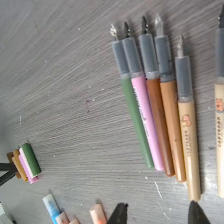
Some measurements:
front-most of point (79, 85), the uncapped pens at (159, 122): uncapped pens at (159, 122)
measured depth of point (122, 81) (millimetres): 173
the inner beige pen at (189, 142) depth value (millimetres): 136
estimated 3D distance, point (119, 47) to the inner beige pen at (189, 142) (millimetres): 94
camera range gap point (14, 206) over point (119, 131) (millimetres): 439
camera-nearest of point (205, 12) and point (9, 148): point (205, 12)
